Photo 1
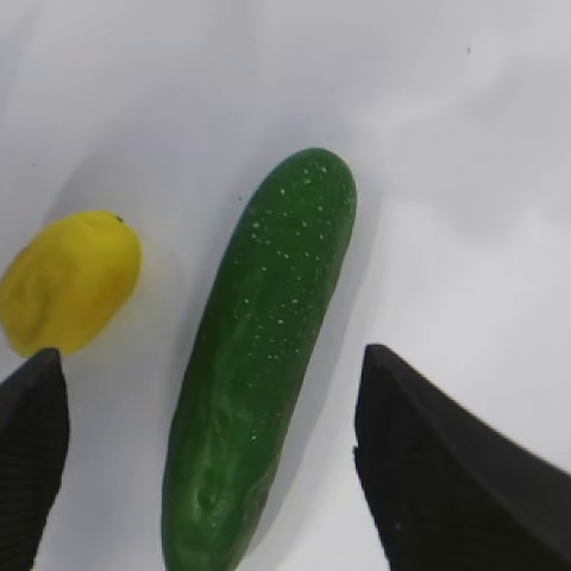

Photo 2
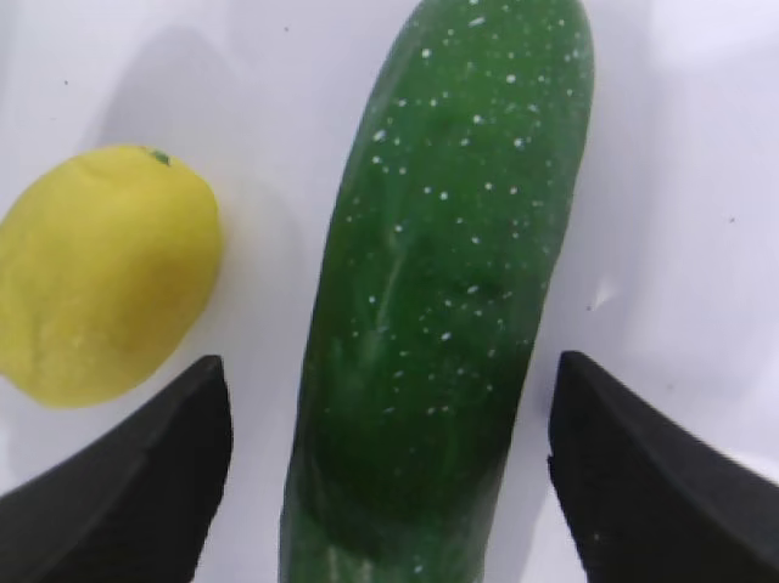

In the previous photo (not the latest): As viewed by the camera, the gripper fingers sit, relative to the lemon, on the right.
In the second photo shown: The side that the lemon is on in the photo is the left.
